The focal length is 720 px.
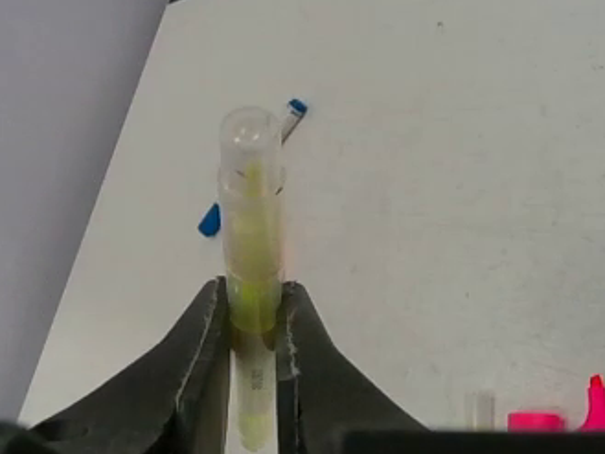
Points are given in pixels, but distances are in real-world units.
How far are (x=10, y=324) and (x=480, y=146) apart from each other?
647 millimetres

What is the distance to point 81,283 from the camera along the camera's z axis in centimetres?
82.9

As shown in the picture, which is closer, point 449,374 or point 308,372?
point 308,372

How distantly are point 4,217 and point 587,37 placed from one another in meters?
0.69

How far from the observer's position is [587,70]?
39.6 centimetres

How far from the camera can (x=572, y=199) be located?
0.38 meters

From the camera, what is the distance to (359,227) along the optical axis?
495 mm

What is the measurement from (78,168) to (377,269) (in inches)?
21.99

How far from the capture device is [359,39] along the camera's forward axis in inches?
22.52

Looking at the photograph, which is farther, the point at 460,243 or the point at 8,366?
the point at 8,366

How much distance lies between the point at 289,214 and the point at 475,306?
0.20 metres

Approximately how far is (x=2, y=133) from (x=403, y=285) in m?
0.60

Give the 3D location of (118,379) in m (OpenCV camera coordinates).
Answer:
(-0.024, 0.020, 0.095)

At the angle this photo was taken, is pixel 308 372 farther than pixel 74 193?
No

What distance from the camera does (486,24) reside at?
46.9 centimetres

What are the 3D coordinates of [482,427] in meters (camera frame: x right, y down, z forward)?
(0.091, 0.102, 0.368)

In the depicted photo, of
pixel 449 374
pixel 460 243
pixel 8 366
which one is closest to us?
pixel 449 374

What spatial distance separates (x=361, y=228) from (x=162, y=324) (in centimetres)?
24.7

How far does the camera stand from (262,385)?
15.3 cm

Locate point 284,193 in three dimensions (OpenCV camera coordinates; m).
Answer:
(-0.015, -0.027, 0.578)

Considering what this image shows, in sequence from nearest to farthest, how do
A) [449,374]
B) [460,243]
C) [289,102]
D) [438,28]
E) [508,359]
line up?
[508,359] < [449,374] < [460,243] < [438,28] < [289,102]

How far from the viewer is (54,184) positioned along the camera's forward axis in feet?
2.91

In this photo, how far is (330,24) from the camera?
61.3 cm
